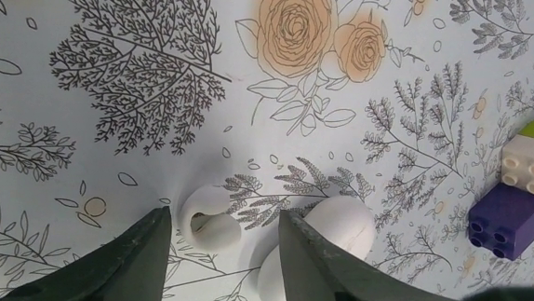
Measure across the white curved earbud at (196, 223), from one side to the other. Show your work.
True size ~ 1.9 cm
Opposite edges: (180, 229), (224, 214)
Apparent size = sqrt((224 - 180)**2 + (229 - 214)**2) = 46 px
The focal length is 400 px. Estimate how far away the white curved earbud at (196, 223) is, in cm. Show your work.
Distance = focal length * true size / apparent size = 400 * 1.9 / 46 = 16.5 cm
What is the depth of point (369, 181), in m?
0.21
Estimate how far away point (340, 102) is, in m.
0.18
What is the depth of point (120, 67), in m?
0.12
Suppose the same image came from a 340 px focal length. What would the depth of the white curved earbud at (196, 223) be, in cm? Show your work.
Distance = focal length * true size / apparent size = 340 * 1.9 / 46 = 14.0 cm
